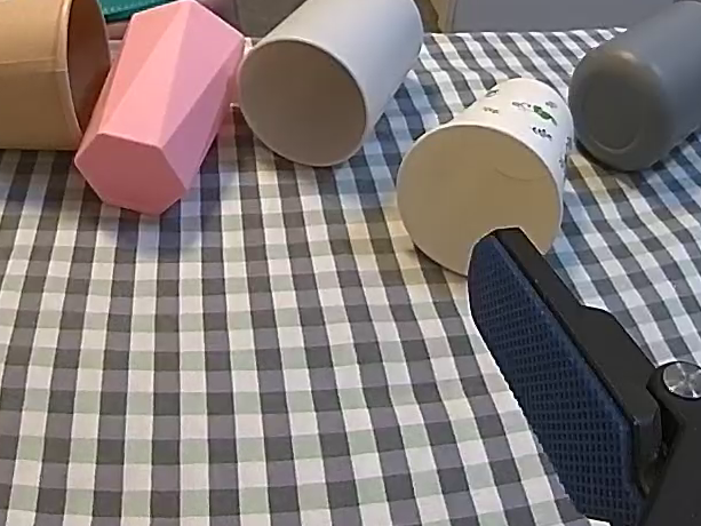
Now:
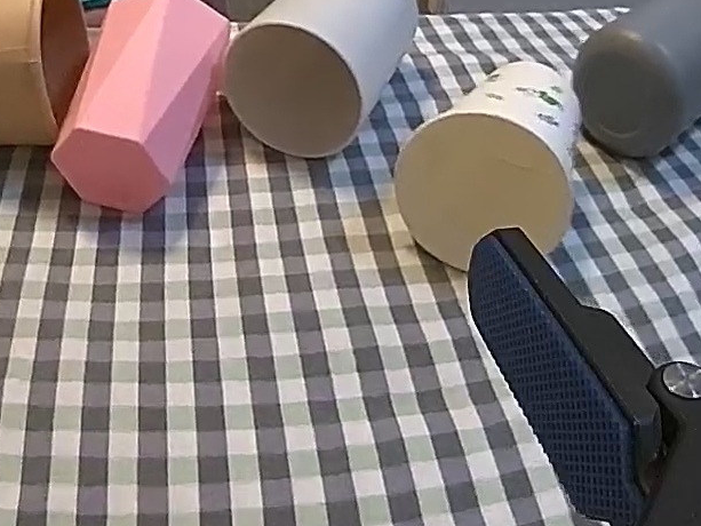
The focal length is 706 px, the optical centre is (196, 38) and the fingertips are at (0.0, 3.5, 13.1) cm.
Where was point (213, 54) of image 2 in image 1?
[228, 67]
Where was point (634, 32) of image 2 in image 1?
[628, 52]
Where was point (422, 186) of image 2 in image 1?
[423, 195]
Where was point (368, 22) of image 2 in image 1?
[375, 39]
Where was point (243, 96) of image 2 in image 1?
[255, 107]
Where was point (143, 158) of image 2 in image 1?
[161, 163]
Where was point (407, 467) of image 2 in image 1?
[403, 452]
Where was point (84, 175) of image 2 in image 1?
[105, 178]
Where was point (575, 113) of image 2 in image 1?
[569, 128]
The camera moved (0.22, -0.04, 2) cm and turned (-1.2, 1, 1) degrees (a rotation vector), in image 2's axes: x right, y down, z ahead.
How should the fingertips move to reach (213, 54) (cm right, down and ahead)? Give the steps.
Same point in image 1: (228, 67)
Lens distortion: small
Corrected for the turn = (228, 67) rotated by (1.2, -1, -1) degrees = (216, 52)
Parallax in x = 216 - 213 = 3 px, too small to triangulate
Depth by eye: about 32.5 cm
Right of the camera = (x - centre x) * depth / focal length = (213 - 196) * 32.5 / 706 = 0.8 cm
Down from the camera = (y - centre y) * depth / focal length = (54 - 38) * 32.5 / 706 = 0.7 cm
From the fingertips = (right, down, depth) - fingertips = (0.8, 0.7, 32.5) - (0.0, 3.5, 13.1) = (0.8, -2.8, 19.4) cm
If I closed now, would that point be between the fingertips? no
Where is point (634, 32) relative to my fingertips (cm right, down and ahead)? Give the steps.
Same point in image 1: (628, 52)
Lens distortion: noticeable, but triangulation still works here
Corrected for the turn = (628, 52) rotated by (1.2, -1, -1) degrees = (611, 30)
Parallax in x = 611 - 634 = -23 px
Pixels from centre = 611 - 196 = 415 px
Depth = (focal length * move right - pixels from centre * move ahead) / parallax = (706 * 0.22 - 415 * 2) / (-23) = (155.32 - 830) / (-23) = -674.68 / (-23) = 29.3 cm
Right of the camera: about 21.1 cm
Down from the camera: about -0.3 cm
From the fingertips = (right, down, depth) - fingertips = (21.1, -0.3, 29.3) - (0.0, 3.5, 13.1) = (21.1, -3.8, 16.2) cm
If I closed now, would that point be between the fingertips? no
